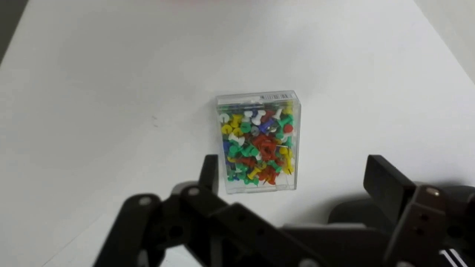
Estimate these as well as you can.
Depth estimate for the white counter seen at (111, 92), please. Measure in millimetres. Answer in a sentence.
Measured from the camera, the white counter seen at (111, 92) is 227 millimetres away.
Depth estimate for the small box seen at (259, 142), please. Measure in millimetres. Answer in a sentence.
Measured from the camera, the small box seen at (259, 142) is 231 millimetres away.
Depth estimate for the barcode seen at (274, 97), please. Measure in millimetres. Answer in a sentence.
Measured from the camera, the barcode seen at (274, 97) is 222 millimetres away.
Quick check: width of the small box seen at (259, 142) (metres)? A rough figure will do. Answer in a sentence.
Edge to edge, the small box seen at (259, 142) spans 0.07 metres.
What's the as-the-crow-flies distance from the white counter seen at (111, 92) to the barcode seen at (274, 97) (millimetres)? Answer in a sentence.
A straight line from the white counter seen at (111, 92) to the barcode seen at (274, 97) would be 135 millimetres long.
